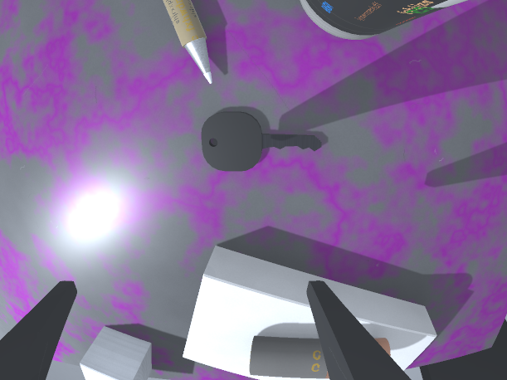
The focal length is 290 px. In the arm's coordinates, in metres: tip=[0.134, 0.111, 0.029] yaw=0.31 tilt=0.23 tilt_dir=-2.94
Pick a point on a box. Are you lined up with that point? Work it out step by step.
Box: pixel (284, 310)
Where the gripper would land: (221, 216)
Error right in the picture ≈ 0.036 m
Error up in the picture ≈ -0.034 m
Picture right, in the arm's axes = (cos(yaw), sin(yaw)) = (cos(0.31), sin(0.31)) = (0.952, 0.305)
Picture up, in the arm's axes = (-sin(yaw), cos(yaw)) = (-0.305, 0.952)
Move = error right × picture right + error up × picture up = 0.036 × (0.952, 0.305) + (-0.034) × (-0.305, 0.952) = (0.045, -0.021) m
Target = tip + move = (0.134, 0.111) + (0.045, -0.021) = (0.179, 0.090) m
Length of the move = √(0.045² + (-0.021)²) = 0.050 m
Lined up (within 0.02 m)? 0.050 ≥ 0.02, so no
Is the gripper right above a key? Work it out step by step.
Key: pixel (243, 141)
Where the gripper would land: (221, 216)
Error right in the picture ≈ 0.011 m
Error up in the picture ≈ 0.041 m
Picture right, in the arm's axes = (cos(yaw), sin(yaw)) = (cos(0.31), sin(0.31)) = (0.952, 0.305)
Picture up, in the arm's axes = (-sin(yaw), cos(yaw)) = (-0.305, 0.952)
Move = error right × picture right + error up × picture up = 0.011 × (0.952, 0.305) + 0.041 × (-0.305, 0.952) = (-0.002, 0.042) m
Target = tip + move = (0.134, 0.111) + (-0.002, 0.042) = (0.132, 0.153) m
Length of the move = √((-0.002)² + 0.042²) = 0.042 m
Lined up (within 0.02 m)? 0.042 ≥ 0.02, so no
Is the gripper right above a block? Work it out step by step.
Block: pixel (117, 366)
Where the gripper would land: (221, 216)
Error right in the picture ≈ -0.070 m
Error up in the picture ≈ -0.114 m
Picture right, in the arm's axes = (cos(yaw), sin(yaw)) = (cos(0.31), sin(0.31)) = (0.952, 0.305)
Picture up, in the arm's axes = (-sin(yaw), cos(yaw)) = (-0.305, 0.952)
Move = error right × picture right + error up × picture up = -0.070 × (0.952, 0.305) + (-0.114) × (-0.305, 0.952) = (-0.032, -0.130) m
Target = tip + move = (0.134, 0.111) + (-0.032, -0.130) = (0.102, -0.019) m
Length of the move = √((-0.032)² + (-0.130)²) = 0.134 m
Lined up (within 0.02 m)? 0.134 ≥ 0.02, so no
